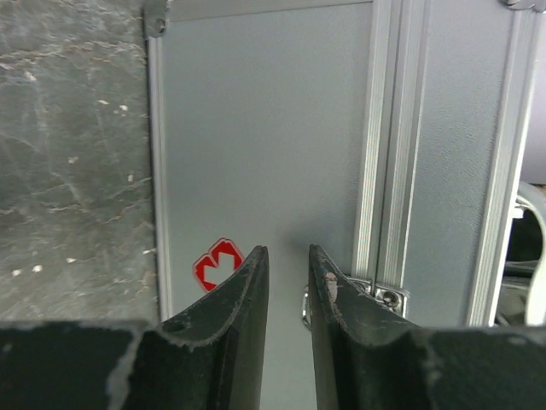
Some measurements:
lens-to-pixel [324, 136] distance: 143 millimeters
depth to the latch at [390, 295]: 143 millimeters
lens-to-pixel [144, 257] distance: 196 millimeters
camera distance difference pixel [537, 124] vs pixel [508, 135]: 542 millimeters
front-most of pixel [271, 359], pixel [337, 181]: pixel [337, 181]
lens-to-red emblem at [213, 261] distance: 183 millimeters
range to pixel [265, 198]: 161 millimeters
